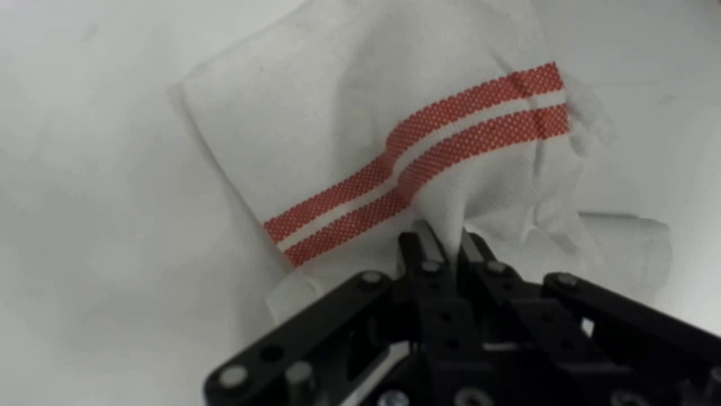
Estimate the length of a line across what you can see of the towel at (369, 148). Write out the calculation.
Real span: about 17.2 cm
Endpoints: (223, 171), (602, 113)
Span in the image = sqrt((602 - 223)^2 + (171 - 113)^2) = 383 px
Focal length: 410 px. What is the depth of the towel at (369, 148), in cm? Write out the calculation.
Distance = focal length * real span / span in the image = 410 * 17.2 / 383 = 18.4 cm
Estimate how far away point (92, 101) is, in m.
0.169
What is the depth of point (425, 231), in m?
0.160
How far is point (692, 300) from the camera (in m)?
0.219
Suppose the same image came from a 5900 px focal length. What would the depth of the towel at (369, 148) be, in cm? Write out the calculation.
Distance = focal length * real span / span in the image = 5900 * 17.2 / 383 = 265.0 cm
